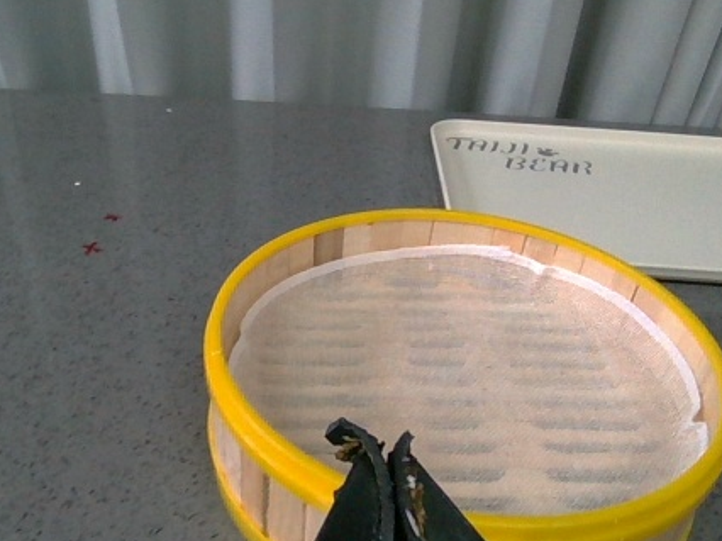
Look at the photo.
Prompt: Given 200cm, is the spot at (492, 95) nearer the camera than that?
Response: Yes.

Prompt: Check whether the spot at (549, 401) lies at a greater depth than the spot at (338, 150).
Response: No.

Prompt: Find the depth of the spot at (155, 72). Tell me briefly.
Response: Roughly 74.1cm from the viewpoint.

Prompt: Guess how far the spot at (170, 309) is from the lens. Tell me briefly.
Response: I'd say 40.0cm.

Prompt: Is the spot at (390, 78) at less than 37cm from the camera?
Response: No.

